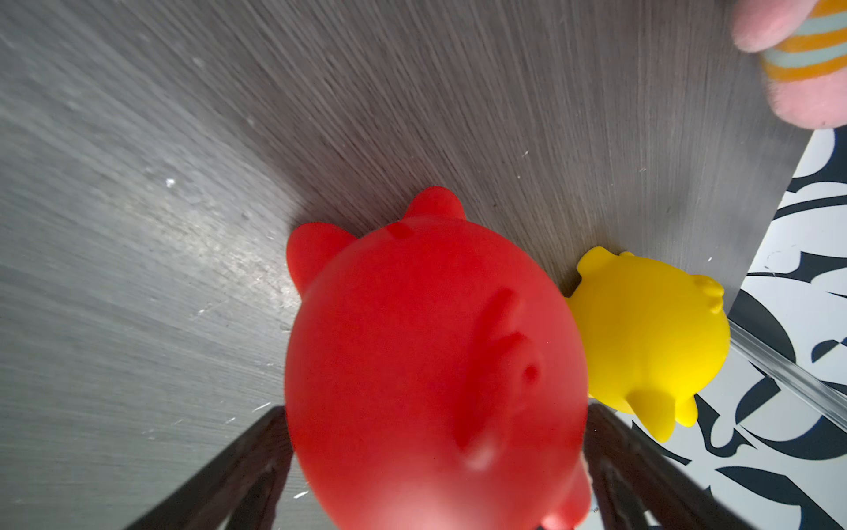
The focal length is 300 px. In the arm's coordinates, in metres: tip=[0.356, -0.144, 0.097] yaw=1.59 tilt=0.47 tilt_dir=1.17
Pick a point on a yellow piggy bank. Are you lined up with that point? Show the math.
Yellow piggy bank: pixel (648, 310)
Going straight down, the gripper lands at: (364, 265)
Offset right in the picture ≈ 0.167 m
Offset up in the picture ≈ -0.049 m
Picture right, in the arm's axes = (cos(yaw), sin(yaw)) = (cos(1.59), sin(1.59)) = (-0.019, 1.000)
Picture up, in the arm's axes = (-sin(yaw), cos(yaw)) = (-1.000, -0.019)
Move = offset right × picture right + offset up × picture up = 0.167 × (-0.019, 1.000) + (-0.049) × (-1.000, -0.019) = (0.046, 0.168) m
Target = tip + move = (0.356, -0.144) + (0.046, 0.168) = (0.402, 0.024) m
Distance to move = √(0.046² + 0.168²) = 0.174 m
Lined up (within 0.02 m)? 0.174 ≥ 0.02, so no
